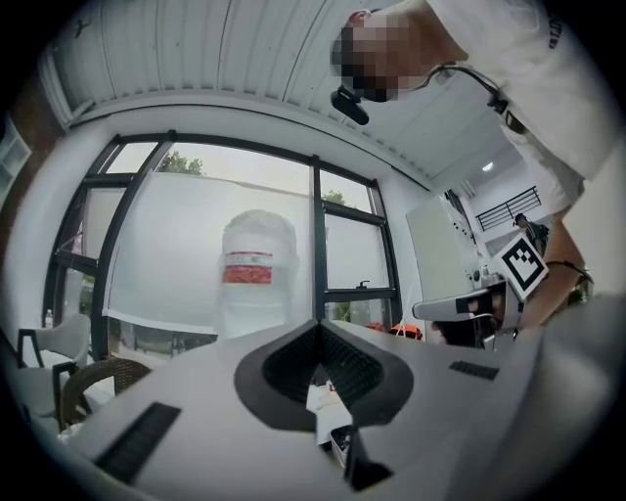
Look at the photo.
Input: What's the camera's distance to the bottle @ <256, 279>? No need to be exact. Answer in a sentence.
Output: The bottle @ <256, 279> is at a depth of 41 centimetres.
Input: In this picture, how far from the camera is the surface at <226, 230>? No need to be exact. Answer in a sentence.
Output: Looking through the camera, the surface at <226, 230> is about 45 centimetres away.
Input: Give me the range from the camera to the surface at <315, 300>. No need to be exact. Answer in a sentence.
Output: Seen from the camera, the surface at <315, 300> lies at a depth of 105 centimetres.
